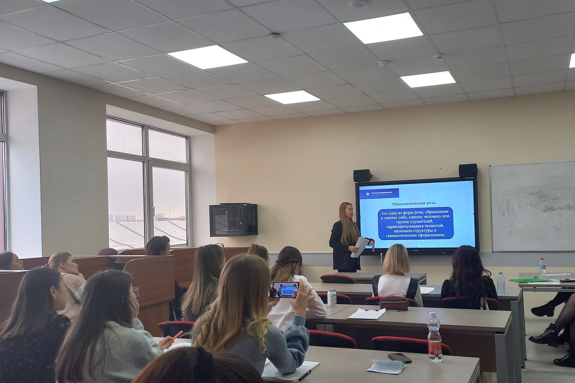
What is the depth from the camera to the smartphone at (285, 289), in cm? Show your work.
Opposite edges: (268, 290), (298, 290)
Actual size across the line of sight ~ 13.6 cm
Apparent size = 298 - 268 = 30 px
Focal length ~ 510 px
Distance from the camera = focal length * actual size / apparent size = 510 * 13.6 / 30 = 231.2 cm
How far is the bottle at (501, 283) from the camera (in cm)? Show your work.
Opposite edges: (501, 271), (501, 295)
Actual size across the line of sight ~ 20.9 cm
Apparent size = 295 - 271 = 24 px
Distance from the camera = focal length * actual size / apparent size = 510 * 20.9 / 24 = 444.1 cm
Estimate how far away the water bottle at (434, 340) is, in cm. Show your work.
Opposite edges: (433, 311), (434, 362)
Actual size across the line of sight ~ 24.5 cm
Apparent size = sqrt((434 - 433)**2 + (362 - 311)**2) = 51 px
Distance from the camera = focal length * actual size / apparent size = 510 * 24.5 / 51 = 245.0 cm
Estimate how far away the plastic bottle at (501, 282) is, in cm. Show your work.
Opposite edges: (501, 271), (501, 295)
Actual size across the line of sight ~ 21.0 cm
Apparent size = 295 - 271 = 24 px
Distance from the camera = focal length * actual size / apparent size = 510 * 21.0 / 24 = 446.2 cm
